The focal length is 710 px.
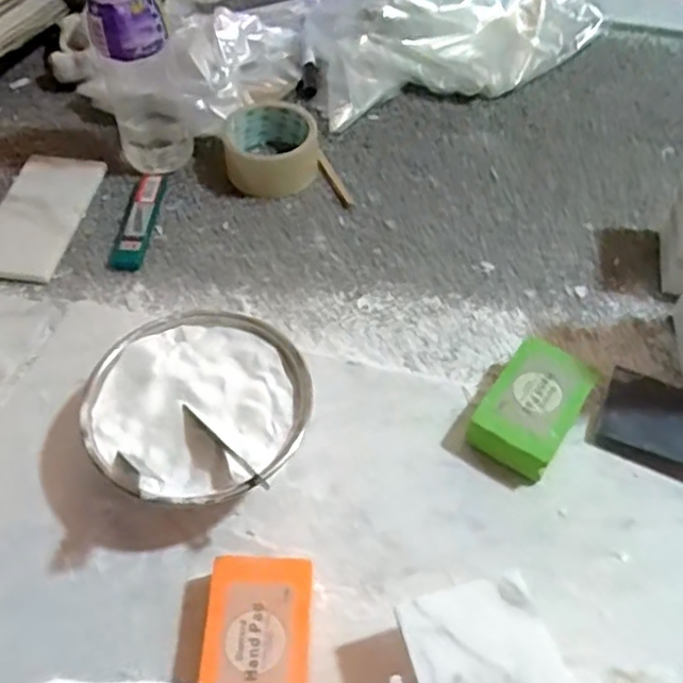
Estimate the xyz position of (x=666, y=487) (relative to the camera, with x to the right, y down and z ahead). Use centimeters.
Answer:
(22.3, 10.0, 48.5)

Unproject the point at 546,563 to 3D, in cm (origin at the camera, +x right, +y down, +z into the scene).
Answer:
(13.1, 14.2, 45.3)

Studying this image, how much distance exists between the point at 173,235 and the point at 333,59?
0.287 meters

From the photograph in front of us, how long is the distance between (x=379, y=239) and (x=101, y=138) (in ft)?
1.022

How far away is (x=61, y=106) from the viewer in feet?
2.430

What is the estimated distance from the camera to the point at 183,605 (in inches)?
17.11

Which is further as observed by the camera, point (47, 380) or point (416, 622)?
point (47, 380)

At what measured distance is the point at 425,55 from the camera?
29.85 inches

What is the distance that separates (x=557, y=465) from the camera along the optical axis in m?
0.494

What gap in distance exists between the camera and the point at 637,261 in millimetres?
632

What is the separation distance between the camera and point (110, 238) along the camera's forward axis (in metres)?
0.633

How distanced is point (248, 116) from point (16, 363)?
0.316 meters

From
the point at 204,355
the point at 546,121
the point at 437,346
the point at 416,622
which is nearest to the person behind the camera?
the point at 416,622

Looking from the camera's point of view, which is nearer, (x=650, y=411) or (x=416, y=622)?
(x=416, y=622)

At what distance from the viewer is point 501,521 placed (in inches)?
18.43

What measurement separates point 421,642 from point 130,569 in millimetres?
191

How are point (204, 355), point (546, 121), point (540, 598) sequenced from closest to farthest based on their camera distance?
point (540, 598) → point (204, 355) → point (546, 121)

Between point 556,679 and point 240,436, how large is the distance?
23.0 cm

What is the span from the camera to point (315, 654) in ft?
1.369

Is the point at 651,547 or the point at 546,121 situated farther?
the point at 546,121

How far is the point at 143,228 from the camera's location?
627 millimetres

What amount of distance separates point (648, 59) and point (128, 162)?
59.3 centimetres

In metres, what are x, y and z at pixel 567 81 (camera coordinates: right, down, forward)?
(0.249, -0.287, 0.779)
